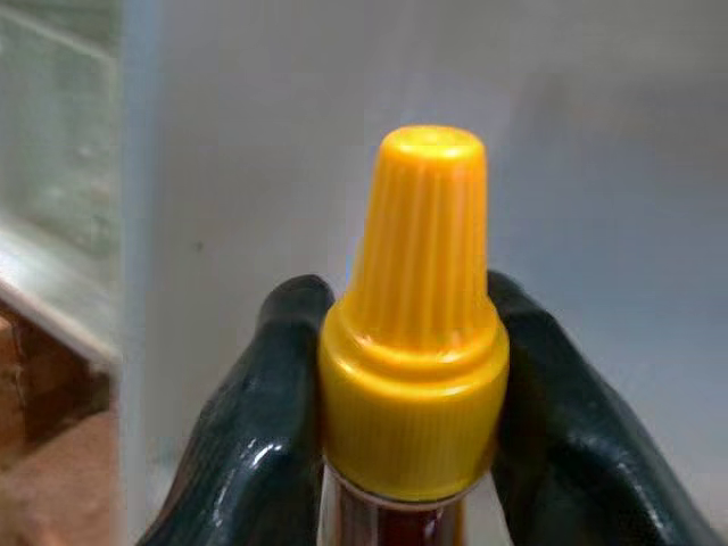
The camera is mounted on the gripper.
### How much is the width of the yellow cap?
1.0 inches

### Longest visible extent of the yellow cap?
2.1 inches

